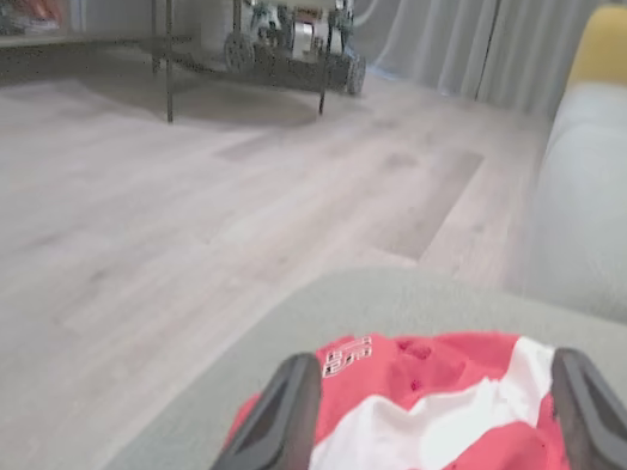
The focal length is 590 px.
The actual distance between the surface at column 218, row 108 and the surface at column 237, row 139 is close to 39 centimeters.
The actual distance between the surface at column 12, row 28 and the surface at column 603, row 55 is close to 231 centimeters.
The actual distance between the surface at column 354, row 89 and the surface at column 126, row 240 is close to 197 centimeters.
In this image, the surface at column 12, row 28 is behind the surface at column 378, row 451 by roughly 199 centimeters.
